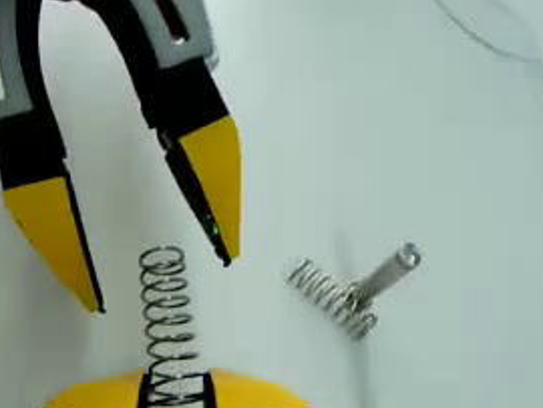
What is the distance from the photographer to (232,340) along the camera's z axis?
0.20 meters

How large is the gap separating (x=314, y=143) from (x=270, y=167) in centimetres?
3.9

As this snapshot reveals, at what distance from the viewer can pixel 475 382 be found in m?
0.22

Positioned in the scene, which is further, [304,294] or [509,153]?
[509,153]

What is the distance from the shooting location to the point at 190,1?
0.13 m

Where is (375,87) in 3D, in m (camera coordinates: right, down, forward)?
(0.085, -0.089, 0.320)

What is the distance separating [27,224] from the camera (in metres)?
0.11

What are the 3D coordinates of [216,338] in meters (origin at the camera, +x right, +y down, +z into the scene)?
(-0.025, 0.065, 0.197)

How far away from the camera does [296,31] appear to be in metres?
0.34

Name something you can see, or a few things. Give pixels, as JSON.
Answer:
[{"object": "spring", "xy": [167, 316]}]

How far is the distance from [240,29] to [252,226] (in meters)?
0.18

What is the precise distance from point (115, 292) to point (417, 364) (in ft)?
0.55

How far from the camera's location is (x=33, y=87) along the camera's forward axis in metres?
0.12

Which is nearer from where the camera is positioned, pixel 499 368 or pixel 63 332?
pixel 63 332

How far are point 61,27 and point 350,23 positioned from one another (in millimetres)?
256

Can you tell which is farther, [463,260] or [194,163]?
[463,260]

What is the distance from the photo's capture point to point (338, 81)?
31.4cm

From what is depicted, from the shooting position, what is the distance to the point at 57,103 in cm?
24.3
